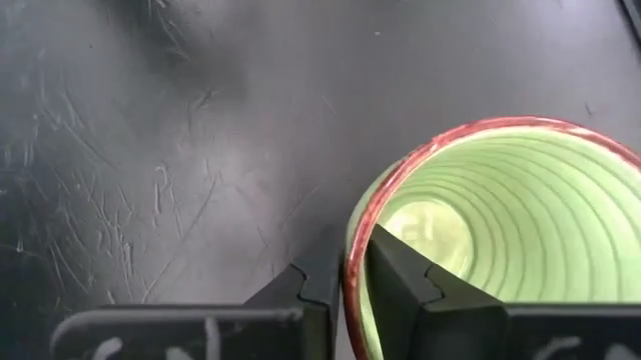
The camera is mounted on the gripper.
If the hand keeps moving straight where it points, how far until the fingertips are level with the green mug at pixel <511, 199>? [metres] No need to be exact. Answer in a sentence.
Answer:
Projected onto the approach axis, the distance from the fingertips to the green mug at pixel <511, 199> comes to 0.03 m.
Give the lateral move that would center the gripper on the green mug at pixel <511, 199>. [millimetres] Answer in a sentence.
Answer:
Laterally, the green mug at pixel <511, 199> lies away from the gripper tips by 72 mm to the right.
